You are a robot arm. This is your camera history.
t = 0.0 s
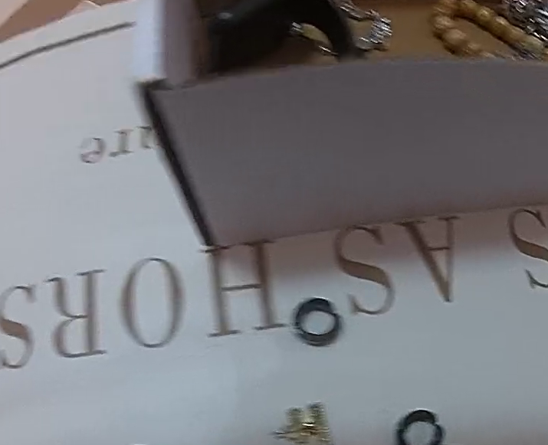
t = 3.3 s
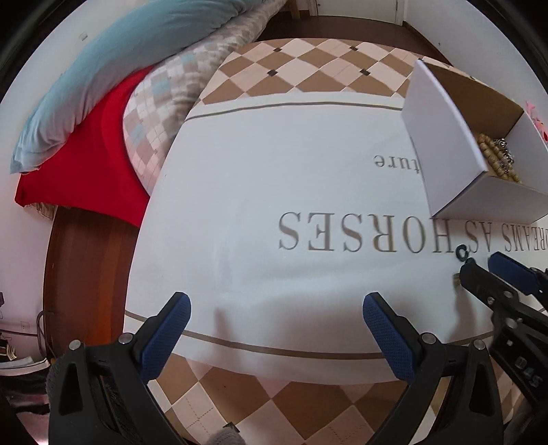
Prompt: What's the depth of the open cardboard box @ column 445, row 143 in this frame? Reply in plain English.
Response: The open cardboard box @ column 445, row 143 has a depth from the camera of 100 mm.

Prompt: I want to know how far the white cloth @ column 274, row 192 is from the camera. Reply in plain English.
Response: The depth of the white cloth @ column 274, row 192 is 165 mm.

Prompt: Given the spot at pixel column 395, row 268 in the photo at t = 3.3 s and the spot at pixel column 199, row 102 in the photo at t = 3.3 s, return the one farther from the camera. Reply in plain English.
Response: Of the spot at pixel column 395, row 268 in the photo at t = 3.3 s and the spot at pixel column 199, row 102 in the photo at t = 3.3 s, the camera is farther from the spot at pixel column 199, row 102 in the photo at t = 3.3 s.

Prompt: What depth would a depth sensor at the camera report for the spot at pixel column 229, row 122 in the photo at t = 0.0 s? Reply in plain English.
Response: In camera coordinates, the spot at pixel column 229, row 122 in the photo at t = 0.0 s has a depth of 95 mm.

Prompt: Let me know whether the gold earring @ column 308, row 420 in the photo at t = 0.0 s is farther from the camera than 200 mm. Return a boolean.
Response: false

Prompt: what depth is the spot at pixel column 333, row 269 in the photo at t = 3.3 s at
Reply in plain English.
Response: The depth of the spot at pixel column 333, row 269 in the photo at t = 3.3 s is 140 mm.

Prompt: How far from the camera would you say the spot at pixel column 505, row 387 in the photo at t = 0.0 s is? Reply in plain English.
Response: The estimated depth of the spot at pixel column 505, row 387 in the photo at t = 0.0 s from the camera is 120 mm.

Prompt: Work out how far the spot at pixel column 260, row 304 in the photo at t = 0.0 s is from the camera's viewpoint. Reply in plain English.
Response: The camera sees the spot at pixel column 260, row 304 in the photo at t = 0.0 s at a depth of 137 mm.

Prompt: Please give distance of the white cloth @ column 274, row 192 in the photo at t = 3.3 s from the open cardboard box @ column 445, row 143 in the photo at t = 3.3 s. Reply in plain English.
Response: A string stretched from the white cloth @ column 274, row 192 in the photo at t = 3.3 s to the open cardboard box @ column 445, row 143 in the photo at t = 3.3 s would measure 138 mm.

